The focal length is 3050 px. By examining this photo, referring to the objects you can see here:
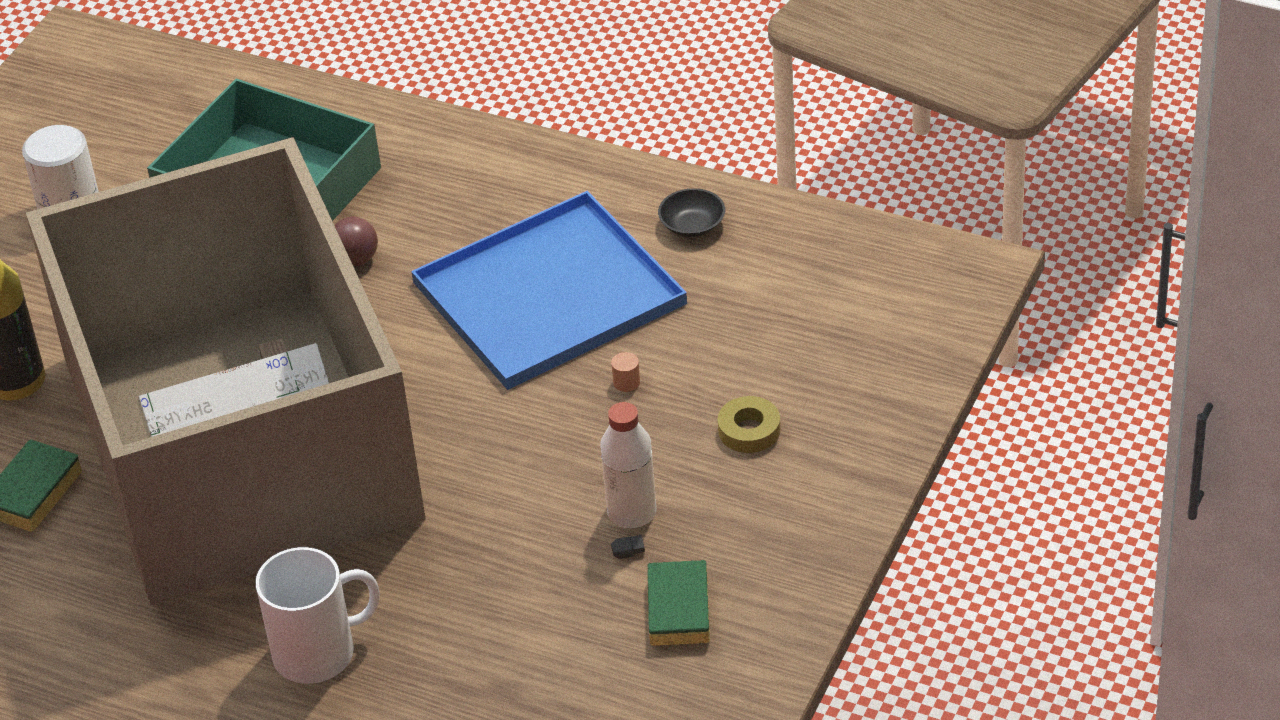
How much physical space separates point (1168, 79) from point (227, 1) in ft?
5.193

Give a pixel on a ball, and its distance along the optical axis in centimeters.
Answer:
(357, 239), 347.8 centimeters

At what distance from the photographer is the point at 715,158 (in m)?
4.817

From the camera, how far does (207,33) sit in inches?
201.80

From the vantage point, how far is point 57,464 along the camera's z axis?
3.279 m

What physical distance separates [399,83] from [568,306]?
1636 millimetres

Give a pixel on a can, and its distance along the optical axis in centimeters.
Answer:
(58, 165), 351.3 centimeters

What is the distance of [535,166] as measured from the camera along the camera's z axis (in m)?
3.624

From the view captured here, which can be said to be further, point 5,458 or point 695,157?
point 695,157

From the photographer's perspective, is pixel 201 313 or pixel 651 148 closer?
pixel 201 313

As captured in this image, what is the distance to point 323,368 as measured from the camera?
3.286m

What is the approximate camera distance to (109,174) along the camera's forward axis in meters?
3.660

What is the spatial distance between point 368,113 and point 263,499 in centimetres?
74.3

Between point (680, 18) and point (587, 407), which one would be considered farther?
point (680, 18)

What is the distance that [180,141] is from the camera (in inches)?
141.65

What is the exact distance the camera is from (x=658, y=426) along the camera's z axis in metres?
3.303

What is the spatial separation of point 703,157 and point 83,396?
69.36 inches

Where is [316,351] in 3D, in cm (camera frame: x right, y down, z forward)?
(-34.8, -0.9, 328.7)

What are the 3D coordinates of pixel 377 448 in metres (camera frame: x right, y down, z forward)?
(-0.269, 0.091, 3.130)
